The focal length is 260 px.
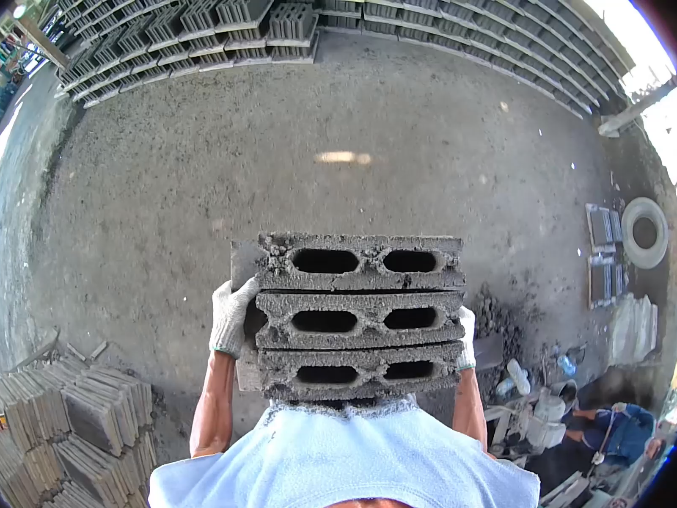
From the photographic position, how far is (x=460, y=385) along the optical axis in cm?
41.4

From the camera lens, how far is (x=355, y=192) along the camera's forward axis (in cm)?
137.5

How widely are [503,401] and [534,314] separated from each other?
0.633 meters

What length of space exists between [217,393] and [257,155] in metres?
1.325

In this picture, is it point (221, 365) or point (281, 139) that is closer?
point (221, 365)

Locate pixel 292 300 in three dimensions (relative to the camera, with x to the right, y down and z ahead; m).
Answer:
(-0.057, 0.058, 0.317)

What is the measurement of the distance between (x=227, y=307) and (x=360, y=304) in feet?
0.758

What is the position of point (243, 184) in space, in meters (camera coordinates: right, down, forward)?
(-0.530, -0.394, 1.359)

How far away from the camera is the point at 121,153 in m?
1.295

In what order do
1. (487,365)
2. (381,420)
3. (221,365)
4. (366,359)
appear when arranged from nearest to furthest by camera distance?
(381,420) → (366,359) → (221,365) → (487,365)

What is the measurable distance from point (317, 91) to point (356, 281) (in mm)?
1548

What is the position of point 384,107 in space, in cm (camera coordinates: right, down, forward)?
(30.5, -93.5, 146.1)

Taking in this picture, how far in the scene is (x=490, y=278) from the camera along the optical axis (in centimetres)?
138.3

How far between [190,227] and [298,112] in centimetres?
93.8

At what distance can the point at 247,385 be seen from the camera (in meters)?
0.437

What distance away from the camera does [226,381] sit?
37.0 centimetres

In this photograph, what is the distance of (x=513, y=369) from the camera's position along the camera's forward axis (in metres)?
1.284

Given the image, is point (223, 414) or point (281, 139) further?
point (281, 139)

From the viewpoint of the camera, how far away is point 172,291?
4.036ft

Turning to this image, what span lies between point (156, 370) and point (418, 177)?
1.934 metres

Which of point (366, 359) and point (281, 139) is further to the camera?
point (281, 139)

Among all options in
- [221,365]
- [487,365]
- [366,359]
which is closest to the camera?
[366,359]

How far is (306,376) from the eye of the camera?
0.370 meters
